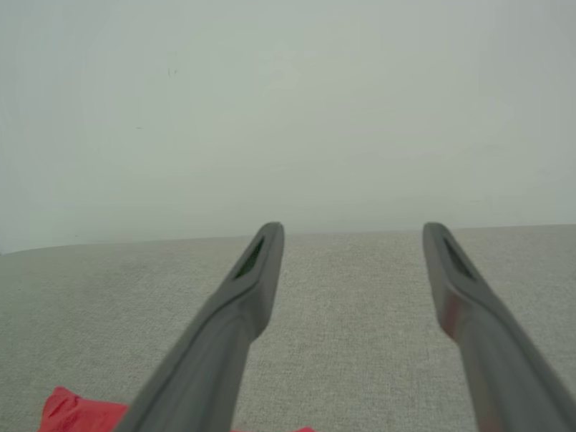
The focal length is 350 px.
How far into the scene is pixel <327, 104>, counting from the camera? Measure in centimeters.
61.3
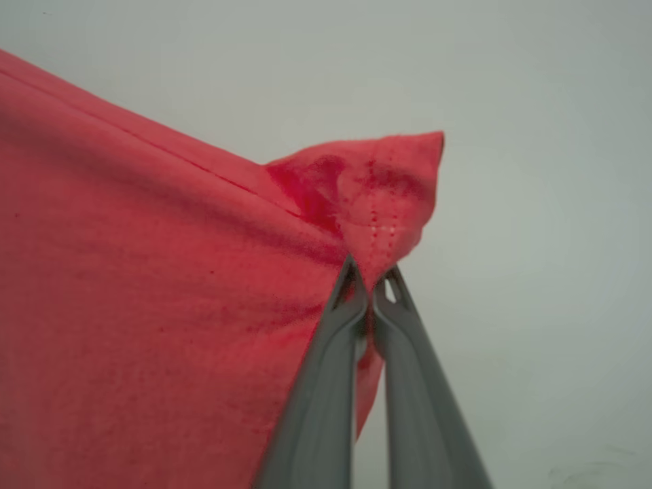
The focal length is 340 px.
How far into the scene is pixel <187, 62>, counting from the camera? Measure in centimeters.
28.8
